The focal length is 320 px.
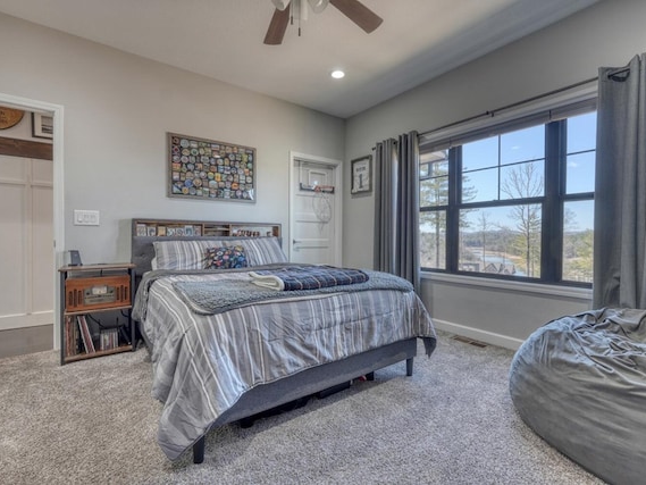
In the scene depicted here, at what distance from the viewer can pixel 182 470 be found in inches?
54.1

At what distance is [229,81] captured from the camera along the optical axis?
3.62 metres

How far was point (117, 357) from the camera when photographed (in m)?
2.62

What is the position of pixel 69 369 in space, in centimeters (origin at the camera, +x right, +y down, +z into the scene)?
(-186, 93, 237)

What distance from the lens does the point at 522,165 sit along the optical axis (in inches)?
115

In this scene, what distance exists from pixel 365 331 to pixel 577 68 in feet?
8.35

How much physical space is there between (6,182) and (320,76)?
345cm

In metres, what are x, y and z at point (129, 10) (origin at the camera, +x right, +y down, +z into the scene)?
(-1.48, -1.78, 2.48)

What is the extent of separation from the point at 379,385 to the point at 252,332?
1.13m

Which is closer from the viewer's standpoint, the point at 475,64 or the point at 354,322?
the point at 354,322

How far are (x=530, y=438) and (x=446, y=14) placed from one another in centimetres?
288

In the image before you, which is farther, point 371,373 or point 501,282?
point 501,282

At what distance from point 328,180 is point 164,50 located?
2.44 metres

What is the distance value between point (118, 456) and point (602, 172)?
3.32 metres

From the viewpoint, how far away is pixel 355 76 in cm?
349

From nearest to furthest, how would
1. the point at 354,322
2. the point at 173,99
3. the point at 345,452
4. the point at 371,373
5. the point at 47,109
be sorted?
the point at 345,452 → the point at 354,322 → the point at 371,373 → the point at 47,109 → the point at 173,99

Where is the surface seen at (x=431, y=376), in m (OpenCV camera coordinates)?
(0.79, 0.97, 2.34)

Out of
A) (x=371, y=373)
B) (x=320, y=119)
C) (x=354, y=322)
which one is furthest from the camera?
(x=320, y=119)

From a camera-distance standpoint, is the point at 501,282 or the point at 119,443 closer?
the point at 119,443

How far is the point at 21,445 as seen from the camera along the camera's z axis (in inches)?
59.7

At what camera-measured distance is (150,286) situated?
2295 mm

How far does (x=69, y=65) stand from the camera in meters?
2.82

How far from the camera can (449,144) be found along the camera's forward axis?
3370 mm
